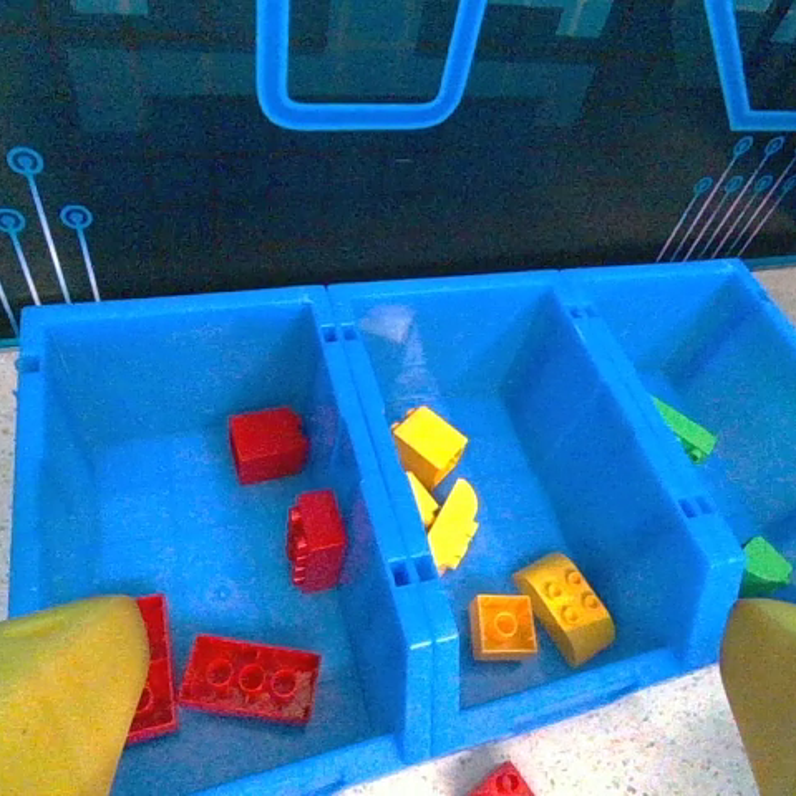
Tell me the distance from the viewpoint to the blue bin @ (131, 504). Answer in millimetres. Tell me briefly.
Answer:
379 mm.
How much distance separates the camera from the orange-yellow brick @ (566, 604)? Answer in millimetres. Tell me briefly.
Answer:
The orange-yellow brick @ (566, 604) sits about 371 mm away.
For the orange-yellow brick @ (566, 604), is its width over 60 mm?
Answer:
No.
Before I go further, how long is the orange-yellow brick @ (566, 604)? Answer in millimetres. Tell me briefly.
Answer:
59 mm end to end.
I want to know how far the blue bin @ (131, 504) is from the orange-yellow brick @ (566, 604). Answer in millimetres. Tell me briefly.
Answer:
Straight line: 260 mm.
